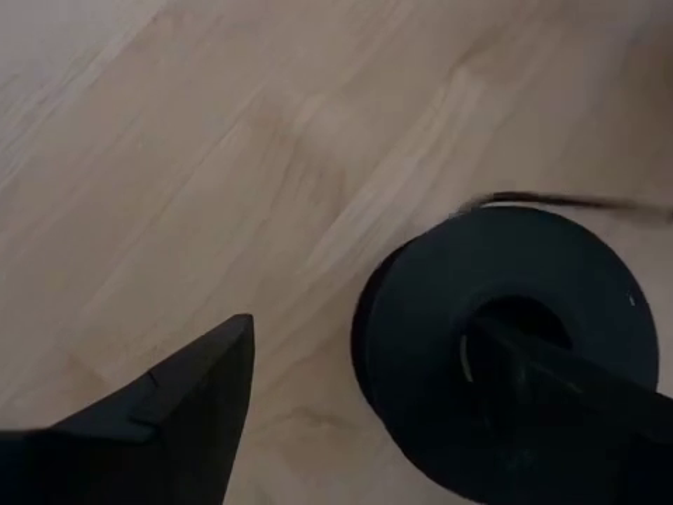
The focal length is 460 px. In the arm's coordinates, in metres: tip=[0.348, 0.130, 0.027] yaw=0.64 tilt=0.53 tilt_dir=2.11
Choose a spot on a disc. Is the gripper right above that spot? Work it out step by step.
Disc: at (508, 260)
Going straight down, the gripper lands at: (359, 335)
Error right in the image ≈ 0.034 m
Error up in the image ≈ 0.017 m
Image right, in the arm's axes = (cos(yaw), sin(yaw)) = (cos(0.64), sin(0.64)) = (0.802, 0.597)
Image up, in the arm's axes = (-sin(yaw), cos(yaw)) = (-0.597, 0.802)
Move = error right * image right + error up * image up = 0.034 * (0.802, 0.597) + 0.017 * (-0.597, 0.802) = (0.017, 0.034) m
New position = tip + move = (0.348, 0.130) + (0.017, 0.034) = (0.365, 0.164) m
Length of the move = sqrt(0.017^2 + 0.034^2) = 0.038 m
Lined up (within 0.02 m)? 0.038 >= 0.02, so no
